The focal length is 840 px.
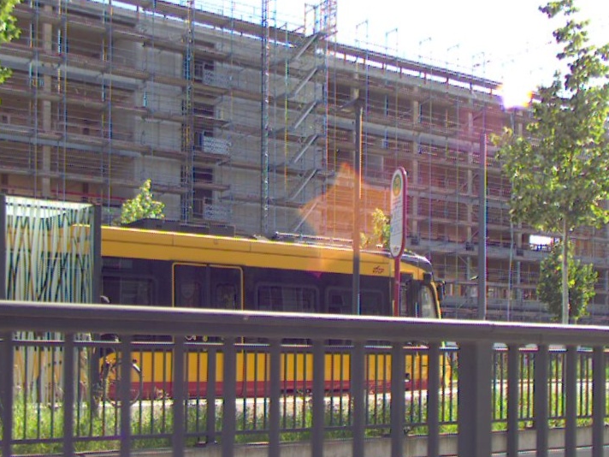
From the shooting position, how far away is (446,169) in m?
73.4

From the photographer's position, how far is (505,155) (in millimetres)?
13925

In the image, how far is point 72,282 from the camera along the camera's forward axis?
1014cm

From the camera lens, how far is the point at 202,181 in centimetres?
5040

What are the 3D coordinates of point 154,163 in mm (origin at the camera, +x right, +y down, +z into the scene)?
(-8879, -3685, 49669)

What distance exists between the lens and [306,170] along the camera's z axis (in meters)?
52.7

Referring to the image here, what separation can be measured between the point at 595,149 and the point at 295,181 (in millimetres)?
41802

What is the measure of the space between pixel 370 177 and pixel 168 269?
43.8 meters

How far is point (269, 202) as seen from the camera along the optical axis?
54309mm

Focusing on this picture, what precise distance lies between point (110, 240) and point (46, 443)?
7.20 metres

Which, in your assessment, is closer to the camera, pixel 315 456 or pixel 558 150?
pixel 315 456

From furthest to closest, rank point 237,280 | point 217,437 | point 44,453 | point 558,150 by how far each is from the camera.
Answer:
point 237,280 → point 558,150 → point 217,437 → point 44,453

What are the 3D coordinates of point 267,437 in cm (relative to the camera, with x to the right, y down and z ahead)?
(-39, 209, 863)

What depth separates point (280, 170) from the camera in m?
55.1

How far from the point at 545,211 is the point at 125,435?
8.07 metres

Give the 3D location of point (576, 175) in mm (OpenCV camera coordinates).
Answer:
(4324, -760, 14292)

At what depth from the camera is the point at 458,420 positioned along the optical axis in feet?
7.49

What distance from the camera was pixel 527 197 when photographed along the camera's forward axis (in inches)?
543

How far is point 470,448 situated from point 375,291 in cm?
1583

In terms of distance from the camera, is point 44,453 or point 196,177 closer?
point 44,453

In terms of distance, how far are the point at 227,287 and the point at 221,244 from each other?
2.81 m

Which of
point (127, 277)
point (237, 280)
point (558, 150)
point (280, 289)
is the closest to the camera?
point (558, 150)

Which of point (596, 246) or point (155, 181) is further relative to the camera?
point (596, 246)
